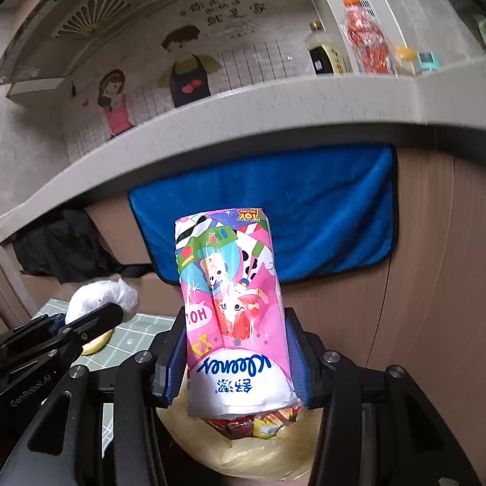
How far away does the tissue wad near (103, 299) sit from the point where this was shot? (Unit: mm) The tissue wad near (103, 299) sits about 157 millimetres away.
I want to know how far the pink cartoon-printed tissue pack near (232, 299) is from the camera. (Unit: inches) 4.1 inches, roughly.
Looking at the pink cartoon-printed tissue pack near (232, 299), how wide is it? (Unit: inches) Roughly 1.8 inches.
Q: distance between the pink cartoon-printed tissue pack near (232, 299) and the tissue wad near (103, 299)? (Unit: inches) The distance is about 4.6 inches.
